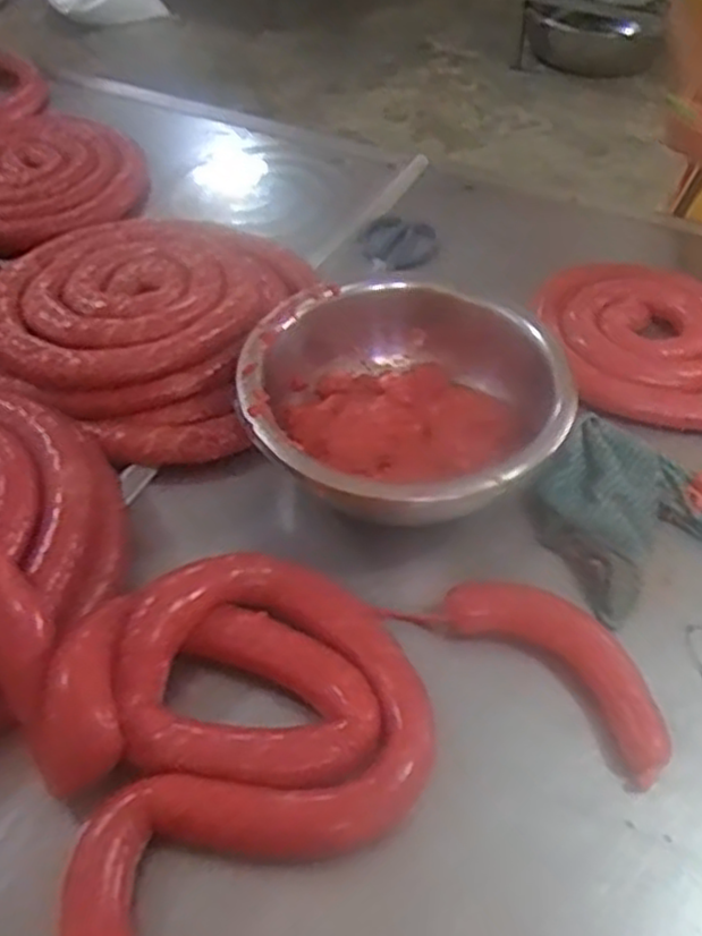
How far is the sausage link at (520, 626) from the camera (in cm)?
66.4
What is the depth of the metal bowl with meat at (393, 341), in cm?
77.7
